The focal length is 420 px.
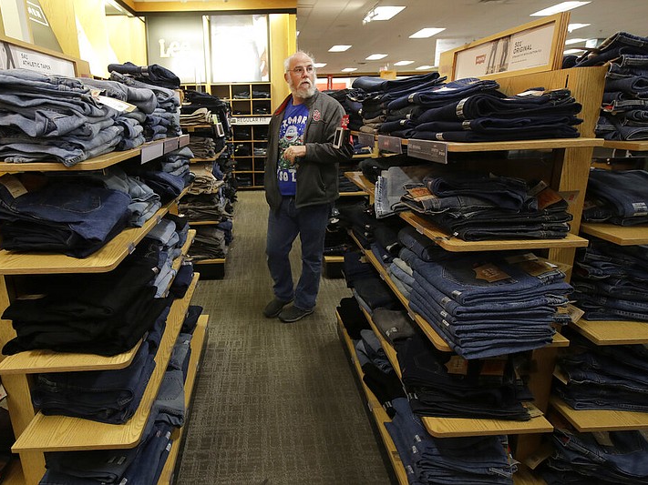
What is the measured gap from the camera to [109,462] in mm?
1477

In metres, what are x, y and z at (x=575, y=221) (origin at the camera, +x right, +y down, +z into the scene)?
(0.93, -0.08, 1.61)

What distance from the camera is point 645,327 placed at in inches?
63.2

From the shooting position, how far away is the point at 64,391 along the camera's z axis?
1.43 m

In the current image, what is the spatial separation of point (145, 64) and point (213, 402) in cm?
725

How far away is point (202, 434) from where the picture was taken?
2.21 m

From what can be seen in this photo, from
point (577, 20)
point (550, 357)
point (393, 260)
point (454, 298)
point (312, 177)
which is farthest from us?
point (577, 20)

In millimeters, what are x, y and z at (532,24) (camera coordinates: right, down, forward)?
(790, -830, 1633)

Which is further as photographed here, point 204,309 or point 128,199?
point 204,309

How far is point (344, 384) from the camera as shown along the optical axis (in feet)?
8.69

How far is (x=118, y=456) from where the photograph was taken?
1.50 m

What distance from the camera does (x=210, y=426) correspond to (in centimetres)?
227

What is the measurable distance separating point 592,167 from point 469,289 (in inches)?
43.1

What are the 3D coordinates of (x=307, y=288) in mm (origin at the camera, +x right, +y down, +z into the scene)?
(-132, 369, 3365)

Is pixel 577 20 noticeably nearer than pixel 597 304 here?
No

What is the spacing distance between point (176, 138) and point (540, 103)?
1716 millimetres

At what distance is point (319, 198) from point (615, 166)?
1.70 meters

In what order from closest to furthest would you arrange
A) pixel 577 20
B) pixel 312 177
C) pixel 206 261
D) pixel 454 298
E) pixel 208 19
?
pixel 454 298
pixel 312 177
pixel 206 261
pixel 208 19
pixel 577 20

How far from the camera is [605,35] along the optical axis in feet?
37.5

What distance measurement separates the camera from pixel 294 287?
4114 mm

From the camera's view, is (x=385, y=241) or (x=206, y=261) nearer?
(x=385, y=241)

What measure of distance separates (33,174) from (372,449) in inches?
75.3

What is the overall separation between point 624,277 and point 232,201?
644cm
